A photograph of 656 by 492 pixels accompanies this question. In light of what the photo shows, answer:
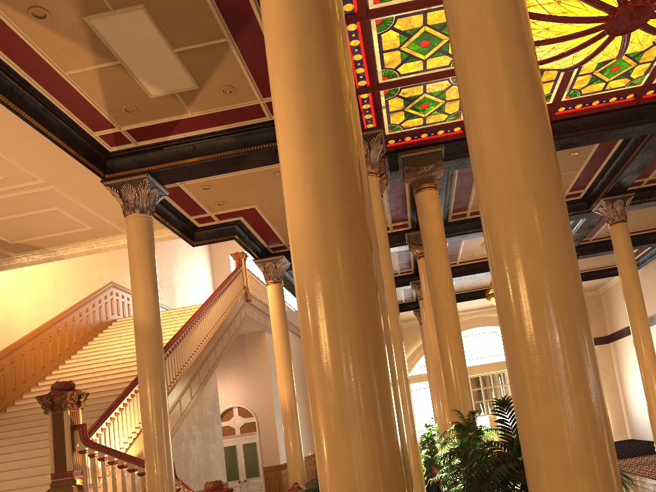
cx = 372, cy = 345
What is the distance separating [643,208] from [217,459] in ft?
37.7

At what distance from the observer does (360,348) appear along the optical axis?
219 cm

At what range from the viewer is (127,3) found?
508cm

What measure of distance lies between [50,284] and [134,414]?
21.2ft

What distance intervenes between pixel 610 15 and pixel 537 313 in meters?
4.68

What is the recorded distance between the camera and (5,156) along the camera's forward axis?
24.1ft

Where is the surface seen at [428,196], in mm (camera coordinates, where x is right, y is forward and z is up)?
(797, 8072, 2148)

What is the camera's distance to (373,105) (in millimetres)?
7222

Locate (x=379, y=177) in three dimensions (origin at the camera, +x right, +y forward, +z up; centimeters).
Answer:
(8, 806, 242)

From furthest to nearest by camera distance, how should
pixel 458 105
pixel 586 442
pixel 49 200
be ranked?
pixel 49 200
pixel 458 105
pixel 586 442

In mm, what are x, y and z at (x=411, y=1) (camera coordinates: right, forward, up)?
(349, 5561, 3431)

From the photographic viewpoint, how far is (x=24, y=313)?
1250 centimetres

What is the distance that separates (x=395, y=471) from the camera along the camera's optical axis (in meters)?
2.17

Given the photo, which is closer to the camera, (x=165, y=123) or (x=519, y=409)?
(x=519, y=409)

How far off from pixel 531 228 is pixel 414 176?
20.7 ft

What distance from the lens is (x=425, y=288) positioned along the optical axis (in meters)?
11.4

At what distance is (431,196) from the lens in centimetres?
807

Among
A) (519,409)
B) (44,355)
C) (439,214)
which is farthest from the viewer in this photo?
(44,355)

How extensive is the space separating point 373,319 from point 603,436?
989 mm

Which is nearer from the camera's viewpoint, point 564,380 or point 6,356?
point 564,380

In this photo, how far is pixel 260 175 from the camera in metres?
8.72

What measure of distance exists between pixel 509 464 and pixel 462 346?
5233mm

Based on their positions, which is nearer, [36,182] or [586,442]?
[586,442]
